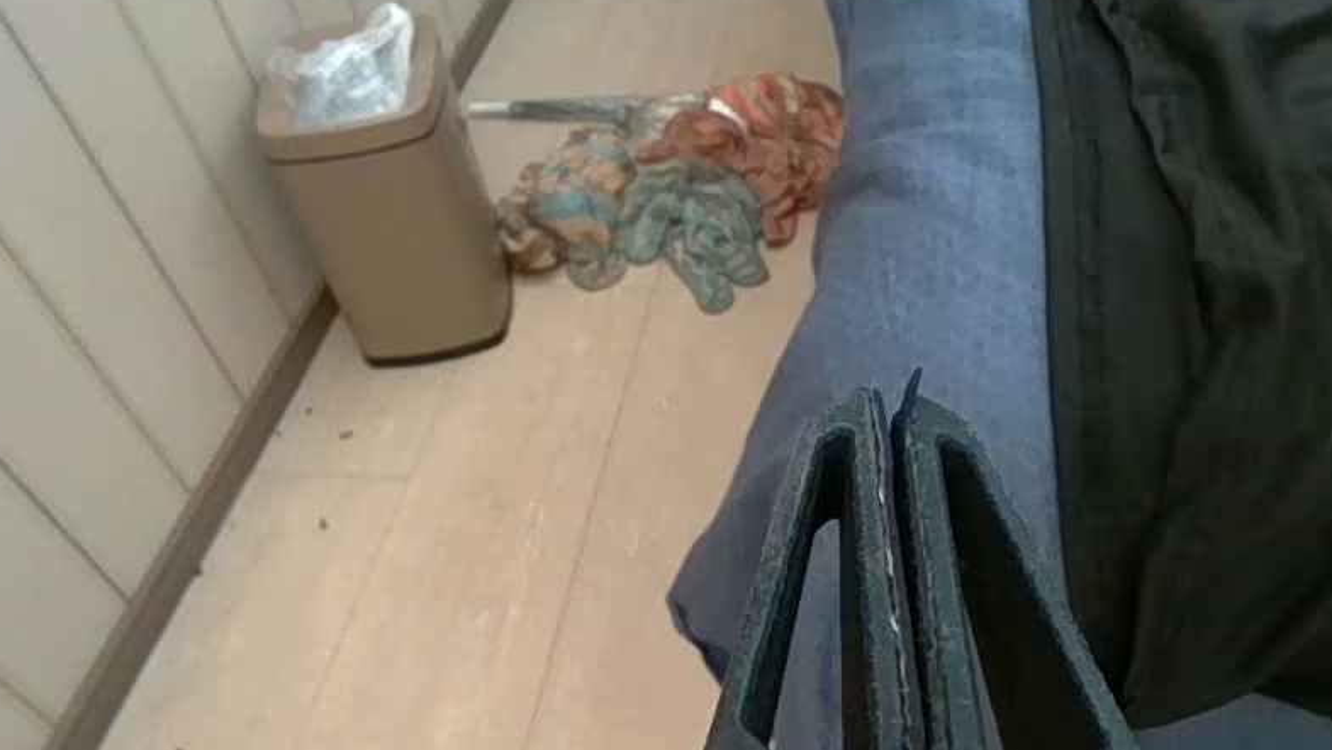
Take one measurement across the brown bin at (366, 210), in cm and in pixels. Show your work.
Real size ≈ 19.1 cm
Opposite edges: (306, 231), (478, 174)
Size in pixels = √((478 − 306)² + (231 − 174)²) = 181 px
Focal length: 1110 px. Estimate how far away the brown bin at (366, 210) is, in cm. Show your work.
Depth = focal length × real size / size in pixels = 1110 × 19.1 / 181 = 117.1 cm
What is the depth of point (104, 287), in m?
1.036
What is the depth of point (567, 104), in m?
1.559
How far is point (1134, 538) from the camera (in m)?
0.365
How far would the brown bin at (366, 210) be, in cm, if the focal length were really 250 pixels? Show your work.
Depth = focal length × real size / size in pixels = 250 × 19.1 / 181 = 26.4 cm
